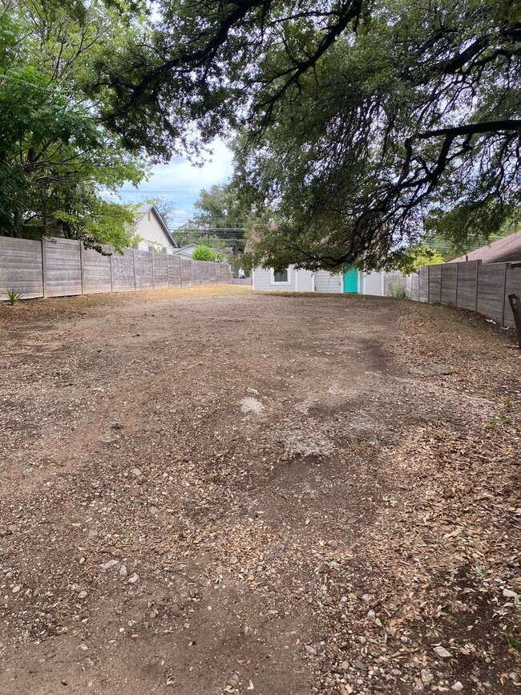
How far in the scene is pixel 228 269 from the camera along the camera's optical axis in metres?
33.1

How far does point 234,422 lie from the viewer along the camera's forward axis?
137 inches

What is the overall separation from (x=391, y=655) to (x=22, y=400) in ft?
11.9

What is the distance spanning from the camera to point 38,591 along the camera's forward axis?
1.93m

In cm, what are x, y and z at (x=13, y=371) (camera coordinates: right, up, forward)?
(-280, -27, 466)

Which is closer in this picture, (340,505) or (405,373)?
(340,505)

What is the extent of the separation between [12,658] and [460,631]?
1789 millimetres

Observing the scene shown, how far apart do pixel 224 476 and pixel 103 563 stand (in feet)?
3.04

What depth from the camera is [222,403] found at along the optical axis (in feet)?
12.5

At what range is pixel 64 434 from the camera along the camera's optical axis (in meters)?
3.26

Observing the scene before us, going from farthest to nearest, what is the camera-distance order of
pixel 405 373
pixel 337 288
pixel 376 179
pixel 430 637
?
pixel 337 288, pixel 376 179, pixel 405 373, pixel 430 637

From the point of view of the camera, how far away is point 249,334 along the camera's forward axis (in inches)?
257

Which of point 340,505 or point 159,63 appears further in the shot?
point 159,63

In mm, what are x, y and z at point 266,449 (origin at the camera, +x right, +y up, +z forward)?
(45, -764, 3098)

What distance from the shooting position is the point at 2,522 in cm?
234

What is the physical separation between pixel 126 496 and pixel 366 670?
5.37 ft

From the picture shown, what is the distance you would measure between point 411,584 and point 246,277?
41429mm

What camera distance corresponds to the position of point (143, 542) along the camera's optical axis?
7.36 ft

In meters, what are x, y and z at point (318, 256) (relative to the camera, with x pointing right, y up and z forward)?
(1.71, 2.66, 12.14)

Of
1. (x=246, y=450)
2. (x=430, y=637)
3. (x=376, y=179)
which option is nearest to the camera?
(x=430, y=637)

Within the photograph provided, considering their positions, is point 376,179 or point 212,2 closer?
point 212,2

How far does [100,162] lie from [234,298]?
5.28 meters

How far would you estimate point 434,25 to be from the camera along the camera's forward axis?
6.43 meters
